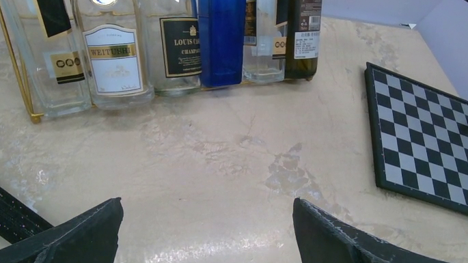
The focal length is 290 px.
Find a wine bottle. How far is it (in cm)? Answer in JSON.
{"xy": [34, 9], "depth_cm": 33.8}
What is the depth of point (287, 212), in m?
0.46
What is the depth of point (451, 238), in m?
0.53
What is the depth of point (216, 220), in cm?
42.5
